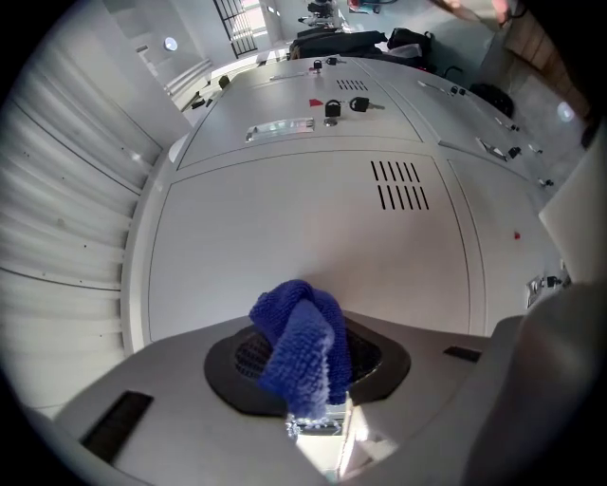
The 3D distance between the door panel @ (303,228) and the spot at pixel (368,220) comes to 6.3 centimeters.
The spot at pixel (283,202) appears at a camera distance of 14.8 centimeters.
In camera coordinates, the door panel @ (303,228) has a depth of 13.7 centimeters.
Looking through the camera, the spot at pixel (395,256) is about 11.9 centimeters away.
